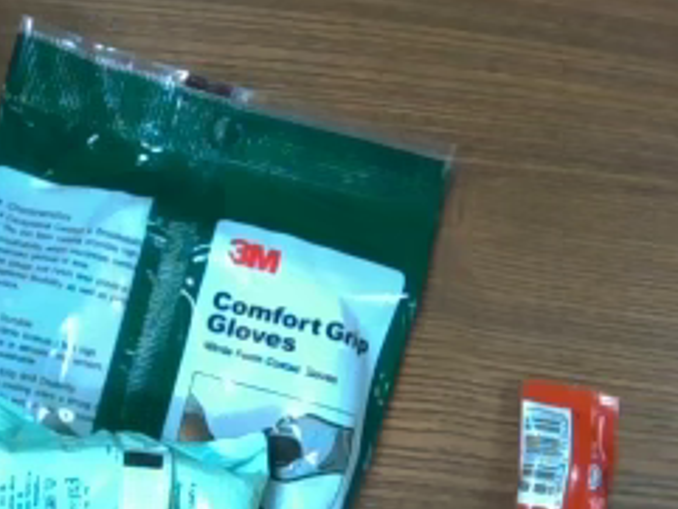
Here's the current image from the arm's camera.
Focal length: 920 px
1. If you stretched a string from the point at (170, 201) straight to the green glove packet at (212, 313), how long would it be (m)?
0.037 m
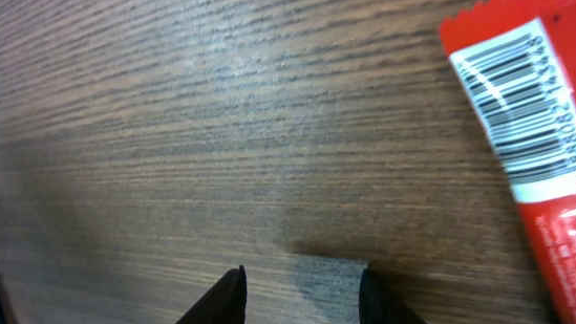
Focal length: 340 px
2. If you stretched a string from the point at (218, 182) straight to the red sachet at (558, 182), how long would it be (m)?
0.089 m
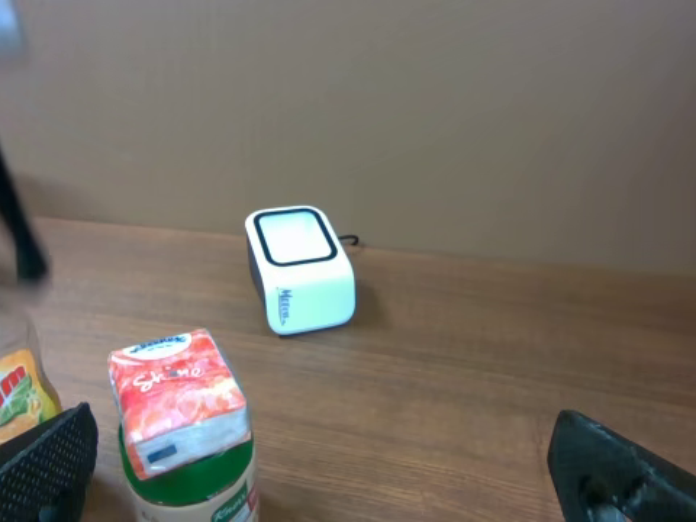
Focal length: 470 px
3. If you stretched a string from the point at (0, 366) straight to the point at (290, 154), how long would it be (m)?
0.436 m
